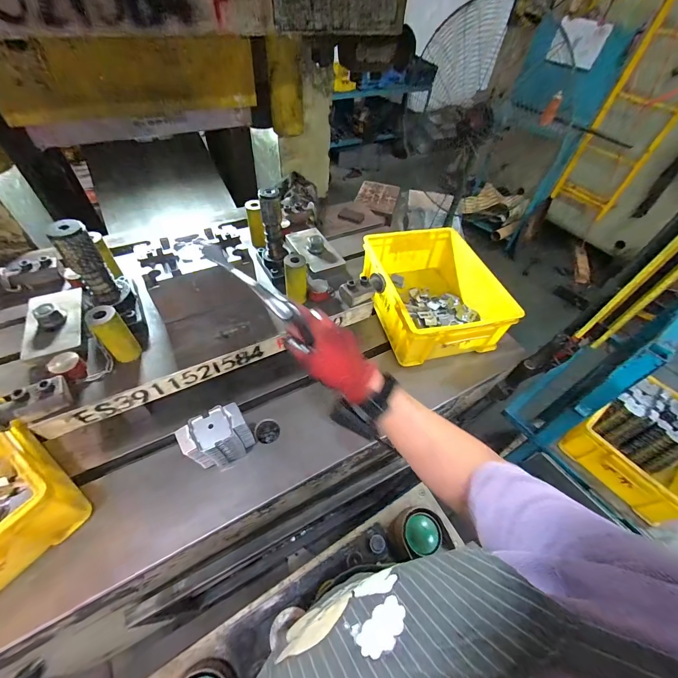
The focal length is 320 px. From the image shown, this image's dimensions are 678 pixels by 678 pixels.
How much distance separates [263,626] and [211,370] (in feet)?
1.416

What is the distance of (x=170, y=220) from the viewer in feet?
3.881

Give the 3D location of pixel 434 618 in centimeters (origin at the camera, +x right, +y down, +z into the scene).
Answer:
(7.3, 21.3, 24.0)

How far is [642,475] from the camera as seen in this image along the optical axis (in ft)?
2.435

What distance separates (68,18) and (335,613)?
1.789ft

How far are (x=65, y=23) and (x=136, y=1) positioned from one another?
59 mm

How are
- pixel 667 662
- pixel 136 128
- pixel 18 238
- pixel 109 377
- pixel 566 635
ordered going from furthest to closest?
1. pixel 18 238
2. pixel 109 377
3. pixel 136 128
4. pixel 566 635
5. pixel 667 662

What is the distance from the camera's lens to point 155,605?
0.636 m

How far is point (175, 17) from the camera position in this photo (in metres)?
0.278

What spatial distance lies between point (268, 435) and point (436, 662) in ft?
1.541

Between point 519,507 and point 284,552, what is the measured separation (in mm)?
1177

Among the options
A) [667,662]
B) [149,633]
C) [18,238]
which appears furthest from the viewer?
[149,633]

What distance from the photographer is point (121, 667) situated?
1.068 meters

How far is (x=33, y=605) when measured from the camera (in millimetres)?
438

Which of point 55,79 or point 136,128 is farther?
point 136,128

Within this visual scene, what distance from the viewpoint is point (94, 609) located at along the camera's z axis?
1.488ft

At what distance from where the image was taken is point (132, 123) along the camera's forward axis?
35.0 centimetres

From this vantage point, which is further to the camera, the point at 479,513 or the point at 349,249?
the point at 349,249

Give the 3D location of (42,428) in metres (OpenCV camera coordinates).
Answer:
(-0.427, 0.129, 0.454)

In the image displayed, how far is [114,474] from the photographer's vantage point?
528mm

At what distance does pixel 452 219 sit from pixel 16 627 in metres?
2.262

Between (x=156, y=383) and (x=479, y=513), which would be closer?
(x=479, y=513)

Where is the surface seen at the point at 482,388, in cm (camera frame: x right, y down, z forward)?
(35.0, 12.1, 77.0)
